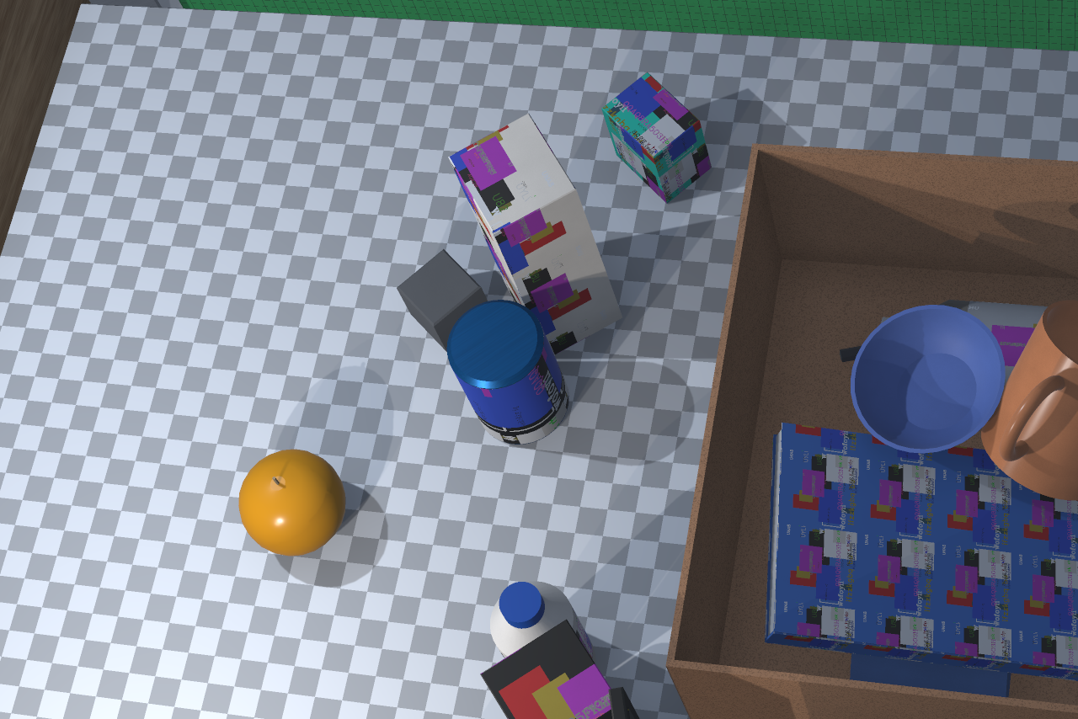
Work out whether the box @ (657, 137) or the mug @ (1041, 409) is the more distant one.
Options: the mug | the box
the box
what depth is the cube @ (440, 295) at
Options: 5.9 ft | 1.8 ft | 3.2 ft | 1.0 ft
5.9 ft
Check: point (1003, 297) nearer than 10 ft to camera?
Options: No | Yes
Yes
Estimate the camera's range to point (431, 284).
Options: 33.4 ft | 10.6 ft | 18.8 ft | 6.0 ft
6.0 ft
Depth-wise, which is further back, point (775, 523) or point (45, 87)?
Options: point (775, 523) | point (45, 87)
point (45, 87)
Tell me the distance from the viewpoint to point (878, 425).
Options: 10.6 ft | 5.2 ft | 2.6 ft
5.2 ft
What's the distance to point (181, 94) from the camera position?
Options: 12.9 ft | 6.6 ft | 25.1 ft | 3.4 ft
6.6 ft
